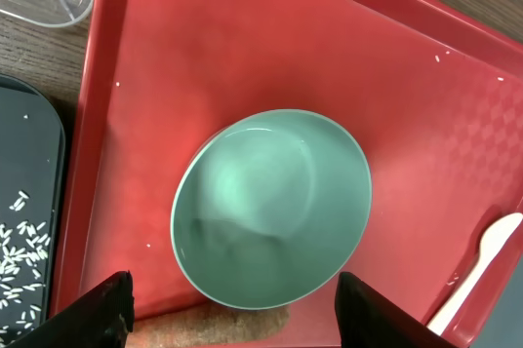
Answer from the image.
Can you confirm the jaws are lined up with the pale green bowl at [271, 204] to within 40 mm?
Answer:
No
What depth does the camera see the pale green bowl at [271, 204] at, in mm? Leave out the unit.
Answer:
223
